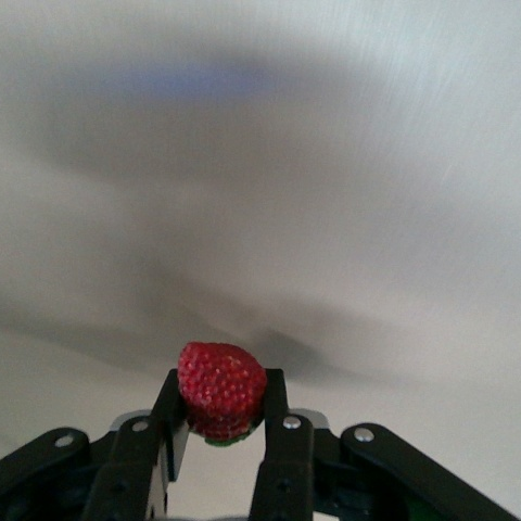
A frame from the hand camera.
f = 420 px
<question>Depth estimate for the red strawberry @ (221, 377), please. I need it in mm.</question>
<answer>129 mm.</answer>
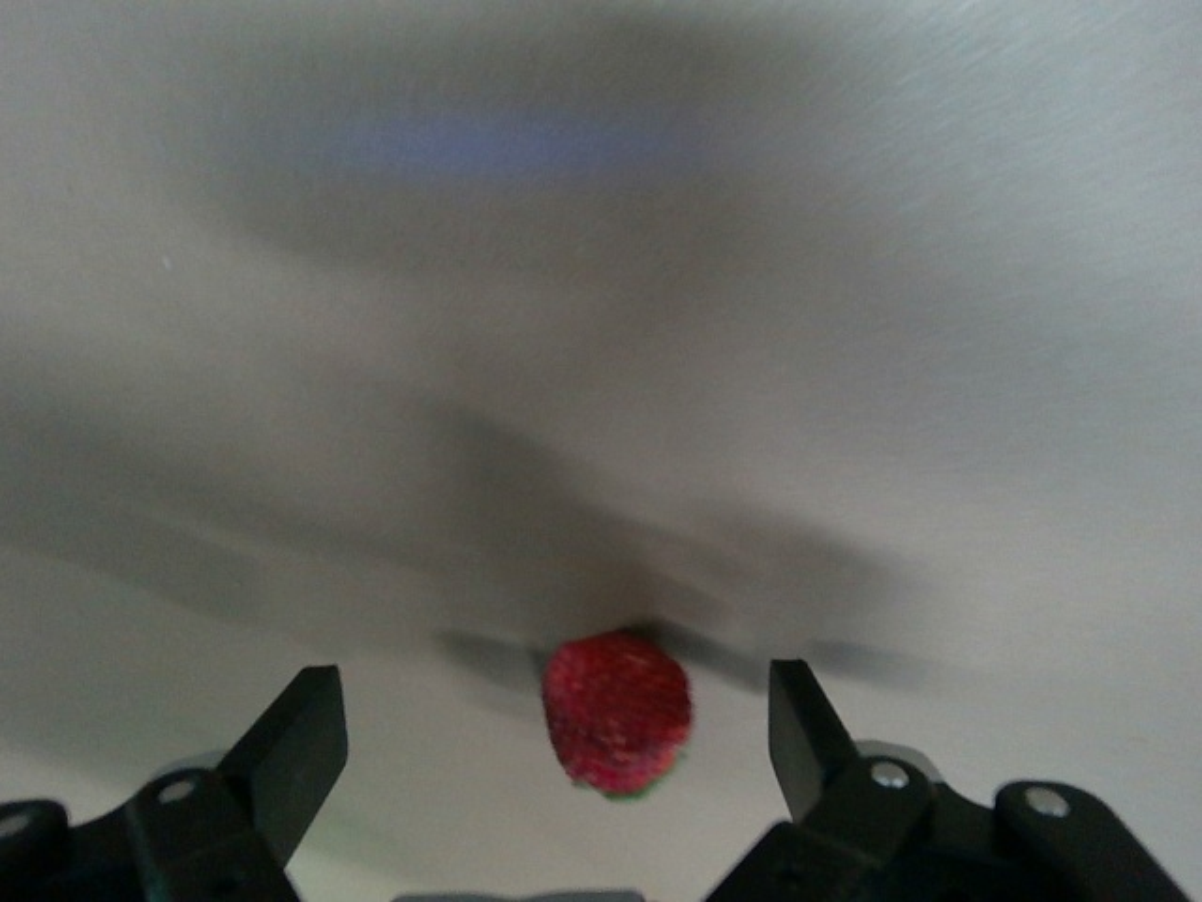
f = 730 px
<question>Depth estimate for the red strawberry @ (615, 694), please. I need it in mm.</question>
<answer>148 mm.</answer>
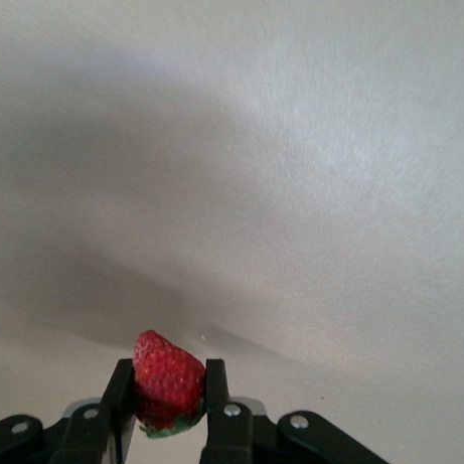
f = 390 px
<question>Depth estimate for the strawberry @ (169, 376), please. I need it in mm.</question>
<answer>131 mm.</answer>
